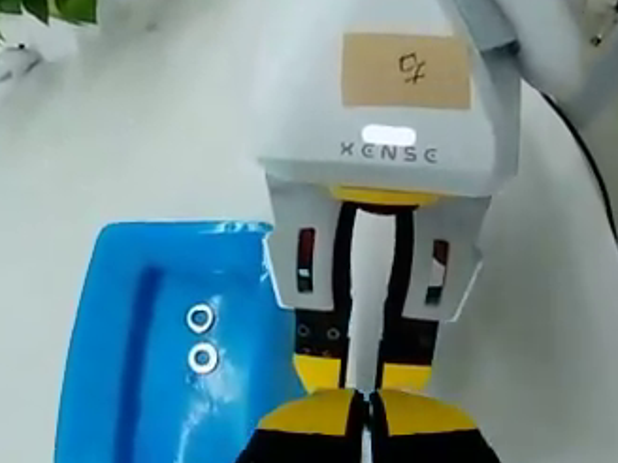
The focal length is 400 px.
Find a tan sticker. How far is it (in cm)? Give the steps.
Position in the image: (390, 68)
Edge pixels: (341, 69), (468, 72)
Size in the image = √((468 − 341)² + (72 − 69)²) = 127 px
Real size ≈ 2.7 cm
Distance from the camera = focal length × real size ÷ size in the image = 400 × 2.7 ÷ 127 = 8.5 cm
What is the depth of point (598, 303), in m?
0.242
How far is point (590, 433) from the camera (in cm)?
19.2
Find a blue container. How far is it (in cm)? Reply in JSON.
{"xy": [149, 426], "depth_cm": 19.3}
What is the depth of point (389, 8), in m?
0.082
